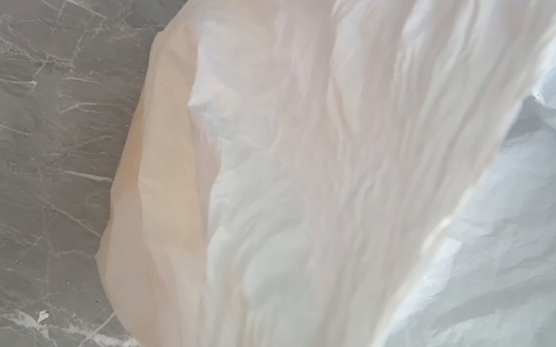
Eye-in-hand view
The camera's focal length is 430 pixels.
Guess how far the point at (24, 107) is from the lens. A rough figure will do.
Maybe 0.29 meters.
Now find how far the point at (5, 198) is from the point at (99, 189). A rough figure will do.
0.06 meters
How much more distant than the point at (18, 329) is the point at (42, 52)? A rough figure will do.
About 0.04 meters further away.
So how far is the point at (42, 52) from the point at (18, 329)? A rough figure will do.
roughly 0.18 meters
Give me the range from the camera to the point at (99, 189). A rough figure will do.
That's 0.29 meters.
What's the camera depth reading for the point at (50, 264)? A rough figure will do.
0.27 meters from the camera.
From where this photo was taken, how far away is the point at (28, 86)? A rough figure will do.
Somewhere near 0.29 meters.
